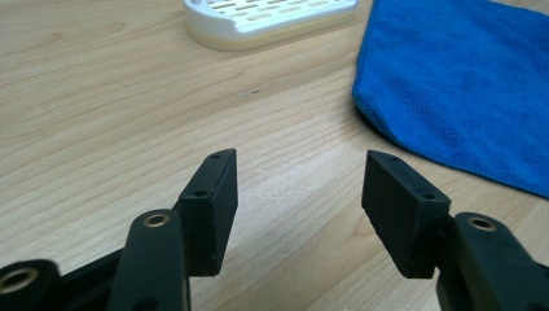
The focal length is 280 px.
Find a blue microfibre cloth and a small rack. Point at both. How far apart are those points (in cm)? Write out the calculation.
Blue microfibre cloth: pixel (468, 78), depth ≈ 22.5 cm
Small rack: pixel (259, 20), depth ≈ 22.0 cm
Difference across the image ≈ 17.4 cm
Depth difference = 22.5 − 22.0 = 0.5 cm
Distance = √(difference across the image² + depth difference²) = √(17.4² + 0.5²) = 17.4 cm
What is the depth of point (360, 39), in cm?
24.5
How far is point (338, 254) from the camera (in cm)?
12.7
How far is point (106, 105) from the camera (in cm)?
16.3
